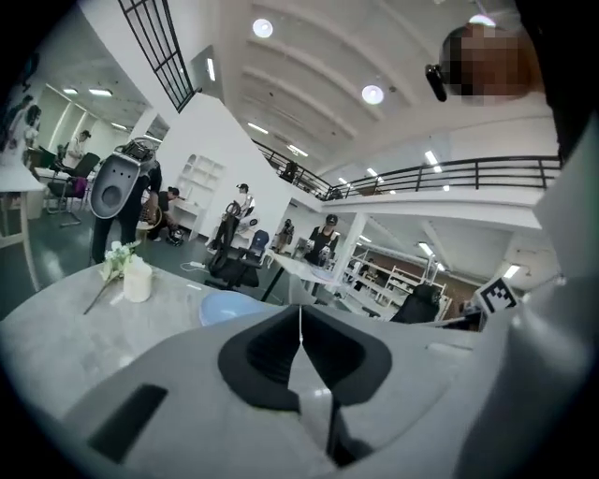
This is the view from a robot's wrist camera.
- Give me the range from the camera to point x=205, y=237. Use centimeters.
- 324.8cm.
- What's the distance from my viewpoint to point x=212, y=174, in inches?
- 118.5in.
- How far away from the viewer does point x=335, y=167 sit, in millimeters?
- 6368mm.
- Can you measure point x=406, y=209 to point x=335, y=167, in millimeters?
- 4705mm.
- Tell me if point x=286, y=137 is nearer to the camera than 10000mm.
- Yes.
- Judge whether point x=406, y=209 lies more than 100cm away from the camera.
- Yes.
